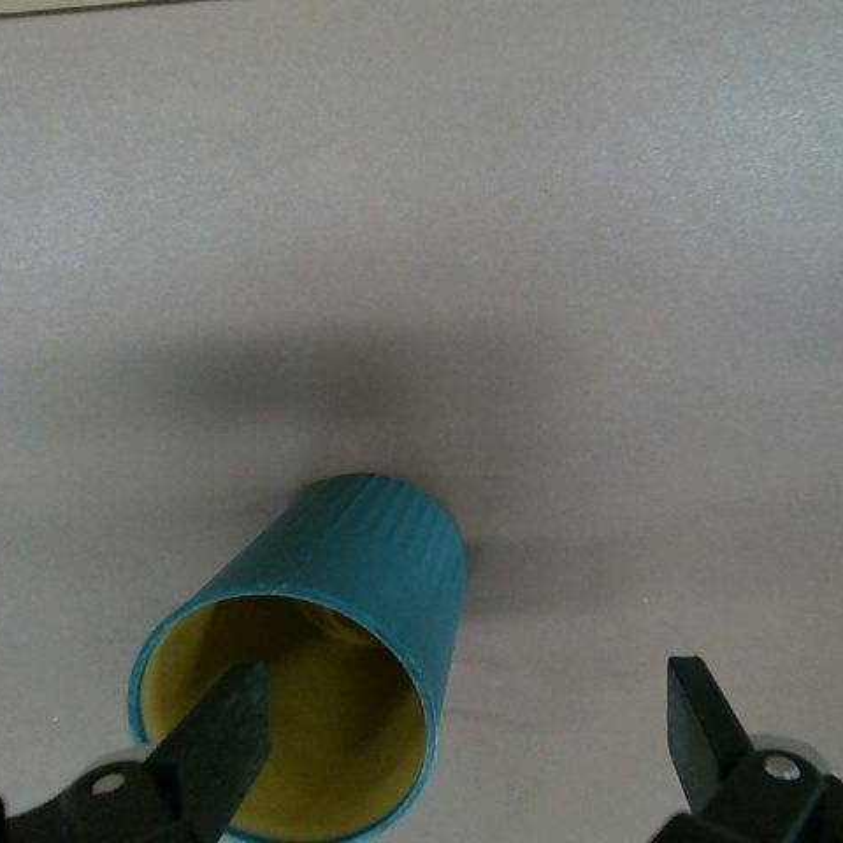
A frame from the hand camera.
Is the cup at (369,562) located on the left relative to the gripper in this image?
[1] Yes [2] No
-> 1
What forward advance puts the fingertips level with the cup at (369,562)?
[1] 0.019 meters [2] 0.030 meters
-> 2
